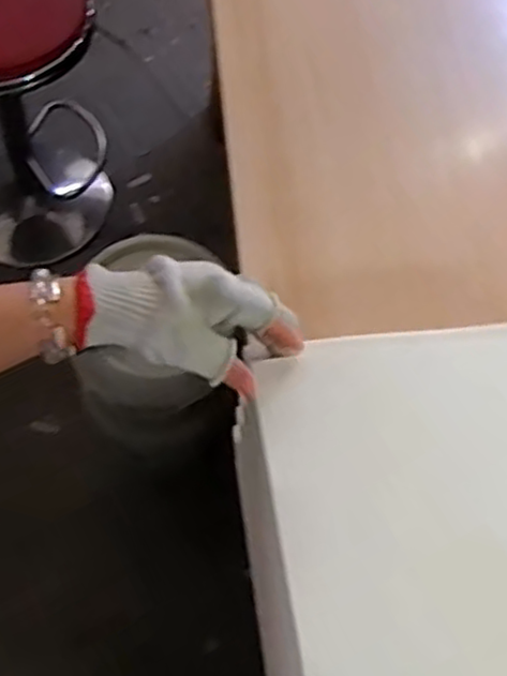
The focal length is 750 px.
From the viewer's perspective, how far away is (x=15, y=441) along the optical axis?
1.464 m

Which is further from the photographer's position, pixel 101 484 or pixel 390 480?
pixel 101 484

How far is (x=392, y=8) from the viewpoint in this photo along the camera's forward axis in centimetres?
100.6

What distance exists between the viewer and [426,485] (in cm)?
50.5

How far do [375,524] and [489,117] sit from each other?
25.40 inches

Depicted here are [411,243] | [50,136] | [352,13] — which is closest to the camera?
[411,243]

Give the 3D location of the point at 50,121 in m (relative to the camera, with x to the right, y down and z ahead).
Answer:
(-0.482, -0.516, 1.734)

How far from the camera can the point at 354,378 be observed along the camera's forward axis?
20.60 inches

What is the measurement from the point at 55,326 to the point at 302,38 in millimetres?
593

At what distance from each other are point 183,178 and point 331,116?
3.107 feet

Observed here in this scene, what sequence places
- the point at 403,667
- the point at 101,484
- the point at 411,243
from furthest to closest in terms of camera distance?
the point at 101,484, the point at 411,243, the point at 403,667

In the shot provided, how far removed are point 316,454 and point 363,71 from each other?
0.590 metres

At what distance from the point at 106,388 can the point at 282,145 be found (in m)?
0.463

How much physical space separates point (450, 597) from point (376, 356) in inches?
6.26

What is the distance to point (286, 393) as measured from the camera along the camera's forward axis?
0.503 m

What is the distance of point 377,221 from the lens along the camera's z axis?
867mm

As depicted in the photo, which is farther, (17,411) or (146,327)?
(17,411)

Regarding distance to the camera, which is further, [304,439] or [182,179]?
[182,179]

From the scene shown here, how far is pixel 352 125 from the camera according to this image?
89.8 centimetres

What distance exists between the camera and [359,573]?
0.470m

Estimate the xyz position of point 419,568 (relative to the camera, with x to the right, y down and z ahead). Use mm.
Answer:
(102, 141, 479)

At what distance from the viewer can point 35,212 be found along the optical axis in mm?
1604

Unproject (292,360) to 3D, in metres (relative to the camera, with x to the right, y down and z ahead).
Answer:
(0.026, 0.014, 0.518)
